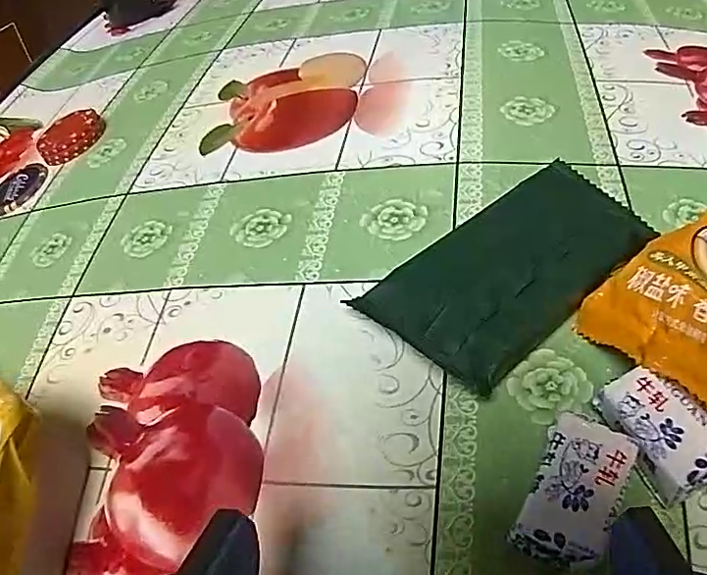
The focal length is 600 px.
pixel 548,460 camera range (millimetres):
123
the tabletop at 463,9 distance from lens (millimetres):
322
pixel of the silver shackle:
Not in frame.
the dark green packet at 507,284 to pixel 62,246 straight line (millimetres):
183
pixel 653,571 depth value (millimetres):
81
